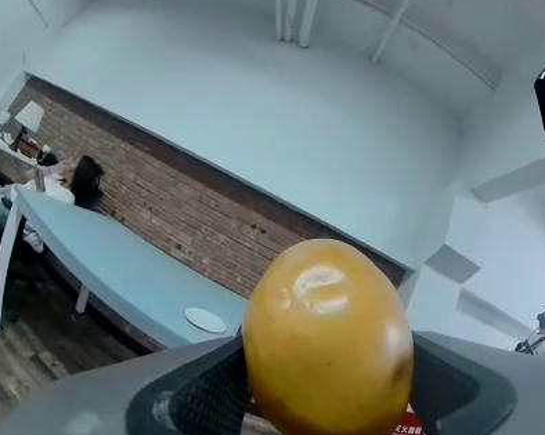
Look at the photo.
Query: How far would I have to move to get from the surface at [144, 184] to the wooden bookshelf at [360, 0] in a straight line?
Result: Not in this picture.
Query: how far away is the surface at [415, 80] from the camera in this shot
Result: About 1.51 m.
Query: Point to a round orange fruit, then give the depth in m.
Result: [327, 345], 0.06 m
